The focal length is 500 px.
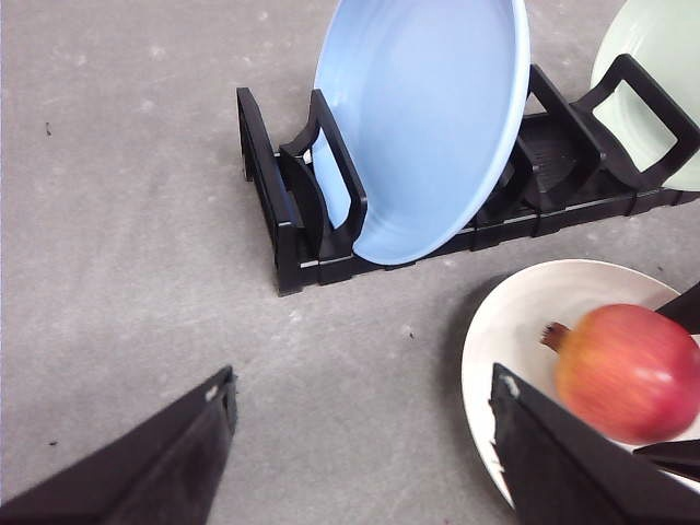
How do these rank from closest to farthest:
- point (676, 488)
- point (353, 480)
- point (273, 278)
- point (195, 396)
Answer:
point (676, 488), point (195, 396), point (353, 480), point (273, 278)

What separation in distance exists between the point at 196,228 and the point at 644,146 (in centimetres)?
38.1

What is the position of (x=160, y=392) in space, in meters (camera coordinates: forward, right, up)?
(0.300, -0.123, -0.078)

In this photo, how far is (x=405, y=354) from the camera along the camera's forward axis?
334 millimetres

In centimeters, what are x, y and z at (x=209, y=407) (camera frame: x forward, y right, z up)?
(10.3, -3.2, -3.0)

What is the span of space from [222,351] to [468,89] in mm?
220

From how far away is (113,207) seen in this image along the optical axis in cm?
36.8

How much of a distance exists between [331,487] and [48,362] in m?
0.185

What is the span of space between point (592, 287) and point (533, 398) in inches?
11.72

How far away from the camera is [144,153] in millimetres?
400

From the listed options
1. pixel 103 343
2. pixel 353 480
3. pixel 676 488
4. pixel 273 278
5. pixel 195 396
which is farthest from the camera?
pixel 273 278

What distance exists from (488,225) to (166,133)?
0.895 feet

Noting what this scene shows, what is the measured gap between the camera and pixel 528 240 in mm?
404

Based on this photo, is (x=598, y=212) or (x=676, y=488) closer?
(x=676, y=488)

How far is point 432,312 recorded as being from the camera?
35.5 centimetres

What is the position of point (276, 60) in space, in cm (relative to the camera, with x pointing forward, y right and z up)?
(48.6, -8.6, 19.6)

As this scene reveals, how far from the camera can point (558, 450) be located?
89 millimetres

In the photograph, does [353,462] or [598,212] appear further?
[598,212]

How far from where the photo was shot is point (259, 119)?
0.332m

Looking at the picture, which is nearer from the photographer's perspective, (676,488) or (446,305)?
(676,488)

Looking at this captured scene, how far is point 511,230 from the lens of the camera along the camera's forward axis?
0.386m

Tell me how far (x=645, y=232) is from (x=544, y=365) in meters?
0.170

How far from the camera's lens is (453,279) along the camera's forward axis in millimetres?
374
